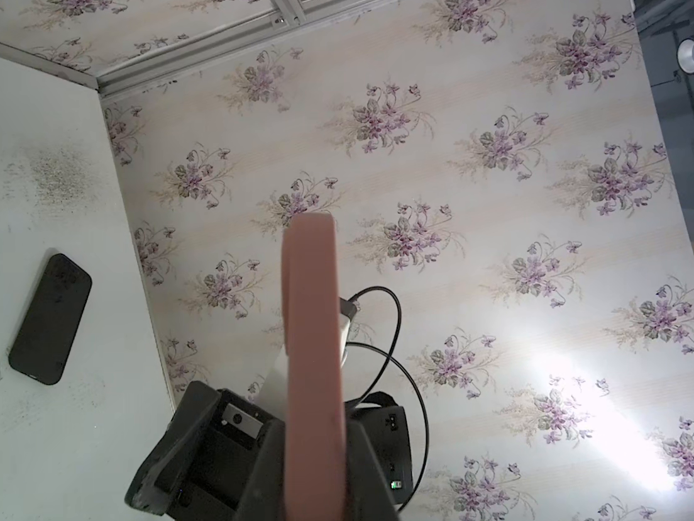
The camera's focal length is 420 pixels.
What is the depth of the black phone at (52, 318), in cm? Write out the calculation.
True size: about 6.7 cm
Edges: (28, 308), (77, 328)
Size in pixels = sqrt((77 - 28)^2 + (328 - 308)^2) = 53 px
Distance = focal length * true size / size in pixels = 420 * 6.7 / 53 = 53.1 cm
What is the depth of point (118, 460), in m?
0.615
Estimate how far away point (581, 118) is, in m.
0.738
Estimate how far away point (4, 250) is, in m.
0.519
